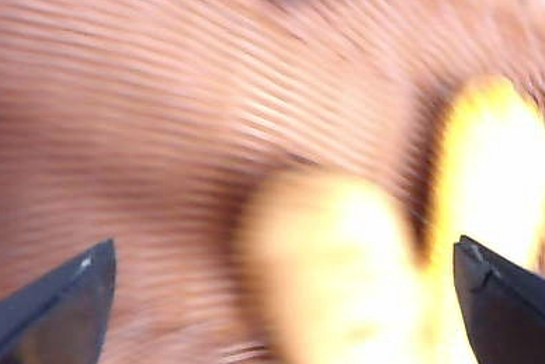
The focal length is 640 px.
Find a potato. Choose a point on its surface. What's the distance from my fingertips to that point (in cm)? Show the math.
Where the fingertips would meet: pixel (285, 259), depth ≈ 13.3 cm
Potato: pixel (326, 263), depth ≈ 22.1 cm
Ahead = object depth − fingertip depth = 22.1 − 13.3 = 8.8 cm
Right of the fingertips ≈ 1.4 cm
Down from the fingertips ≈ 1.9 cm
Total distance = √(ahead² + right² + down²) = √(8.8² + 1.4² + 1.9²) = 9.1 cm
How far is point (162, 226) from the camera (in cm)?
23.2
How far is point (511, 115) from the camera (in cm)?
25.6
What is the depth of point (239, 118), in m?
0.238
